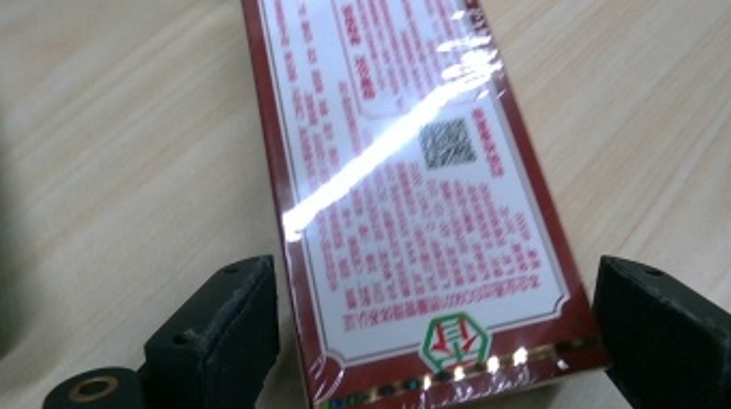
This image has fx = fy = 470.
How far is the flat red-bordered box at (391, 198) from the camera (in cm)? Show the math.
Physical span ≈ 5.8 cm
Edge pixels: (276, 220), (540, 172)
Span in pixels = √((540 − 276)² + (220 − 172)²) = 268 px
Depth = focal length × physical span ÷ span in pixels = 470 × 5.8 ÷ 268 = 10.2 cm
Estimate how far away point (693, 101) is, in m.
0.14
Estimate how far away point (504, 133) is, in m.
0.11
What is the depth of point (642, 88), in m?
0.14
